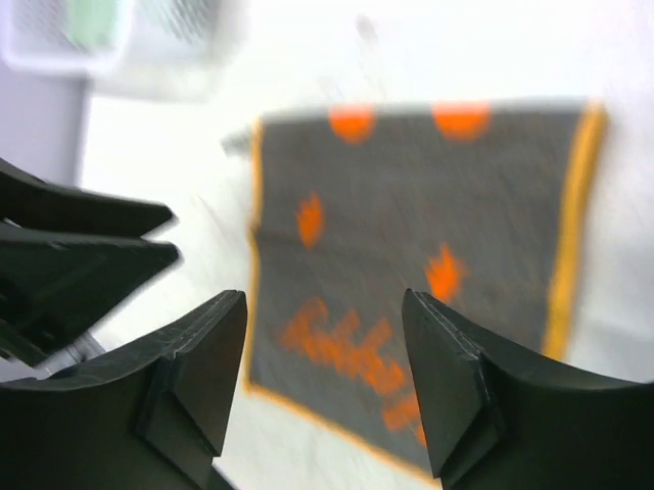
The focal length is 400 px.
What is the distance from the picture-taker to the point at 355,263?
12.25 inches

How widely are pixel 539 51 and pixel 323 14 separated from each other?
0.593ft

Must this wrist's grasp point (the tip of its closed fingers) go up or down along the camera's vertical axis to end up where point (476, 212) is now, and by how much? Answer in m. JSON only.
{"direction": "up", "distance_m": 0.038}

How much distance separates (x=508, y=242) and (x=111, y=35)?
1.672ft

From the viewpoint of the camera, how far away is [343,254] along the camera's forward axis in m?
0.318

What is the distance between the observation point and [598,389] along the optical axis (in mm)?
45

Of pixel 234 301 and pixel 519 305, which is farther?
pixel 519 305

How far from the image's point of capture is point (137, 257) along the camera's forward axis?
211mm

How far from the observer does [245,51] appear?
15.57 inches

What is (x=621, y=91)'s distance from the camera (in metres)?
0.209

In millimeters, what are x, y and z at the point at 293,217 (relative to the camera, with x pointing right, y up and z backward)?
(-27, 22, -353)

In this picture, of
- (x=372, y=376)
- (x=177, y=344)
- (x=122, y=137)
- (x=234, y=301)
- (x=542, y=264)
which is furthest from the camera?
(x=122, y=137)

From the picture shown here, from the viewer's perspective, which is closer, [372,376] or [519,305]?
[519,305]

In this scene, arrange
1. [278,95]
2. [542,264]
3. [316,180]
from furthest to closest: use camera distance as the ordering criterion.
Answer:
1. [278,95]
2. [316,180]
3. [542,264]

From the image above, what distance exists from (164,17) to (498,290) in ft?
1.159

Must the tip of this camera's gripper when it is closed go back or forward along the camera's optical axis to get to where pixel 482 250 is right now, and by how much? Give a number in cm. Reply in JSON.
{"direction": "forward", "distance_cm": 10.3}

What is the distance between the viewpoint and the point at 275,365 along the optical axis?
363 mm

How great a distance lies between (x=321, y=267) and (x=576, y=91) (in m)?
0.209

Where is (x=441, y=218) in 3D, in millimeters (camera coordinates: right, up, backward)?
(78, 17, -269)

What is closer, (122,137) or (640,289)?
(640,289)

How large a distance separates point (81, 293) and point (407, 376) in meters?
0.209

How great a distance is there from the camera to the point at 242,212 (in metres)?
0.395

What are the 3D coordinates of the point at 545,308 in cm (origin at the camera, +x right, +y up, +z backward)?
(12.7, -3.8, -23.0)

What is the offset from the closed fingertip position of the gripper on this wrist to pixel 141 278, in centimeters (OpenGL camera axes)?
(-9.6, 0.0, -6.7)

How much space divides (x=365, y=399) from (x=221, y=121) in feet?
0.997

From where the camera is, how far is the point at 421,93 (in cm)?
28.0

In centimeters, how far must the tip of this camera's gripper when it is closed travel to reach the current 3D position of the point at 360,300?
16.3
